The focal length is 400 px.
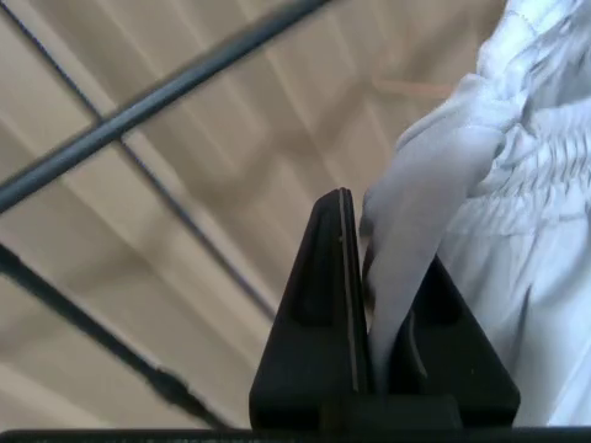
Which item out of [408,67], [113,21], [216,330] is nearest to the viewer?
[113,21]

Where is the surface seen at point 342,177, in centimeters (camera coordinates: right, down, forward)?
(9.7, -9.0, 81.7)

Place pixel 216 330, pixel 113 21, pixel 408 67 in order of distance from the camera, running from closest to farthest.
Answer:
1. pixel 113 21
2. pixel 408 67
3. pixel 216 330

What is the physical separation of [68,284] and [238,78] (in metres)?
0.44

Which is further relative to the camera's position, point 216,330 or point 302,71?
point 216,330

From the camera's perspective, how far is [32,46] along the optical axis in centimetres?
53.1

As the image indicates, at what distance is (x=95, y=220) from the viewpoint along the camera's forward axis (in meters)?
0.71

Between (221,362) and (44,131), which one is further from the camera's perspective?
(221,362)

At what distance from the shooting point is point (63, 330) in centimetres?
78.2

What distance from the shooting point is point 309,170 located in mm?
753

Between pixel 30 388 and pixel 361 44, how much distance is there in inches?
34.30

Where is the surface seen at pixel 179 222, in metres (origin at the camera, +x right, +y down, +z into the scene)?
(-0.197, 0.001, 0.695)

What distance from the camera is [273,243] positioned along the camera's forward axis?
0.83 m

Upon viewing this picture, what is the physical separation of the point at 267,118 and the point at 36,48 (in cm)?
31.9

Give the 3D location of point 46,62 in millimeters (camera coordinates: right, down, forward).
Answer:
(-324, -208, 544)

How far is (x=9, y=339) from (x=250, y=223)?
455 millimetres

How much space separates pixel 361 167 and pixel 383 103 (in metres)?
0.14

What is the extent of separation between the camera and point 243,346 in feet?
3.12

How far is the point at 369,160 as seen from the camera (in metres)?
0.77

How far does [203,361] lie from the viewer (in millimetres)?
893

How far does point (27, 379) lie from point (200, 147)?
0.53m

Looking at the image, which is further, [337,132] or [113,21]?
[337,132]

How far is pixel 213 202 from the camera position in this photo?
0.71m
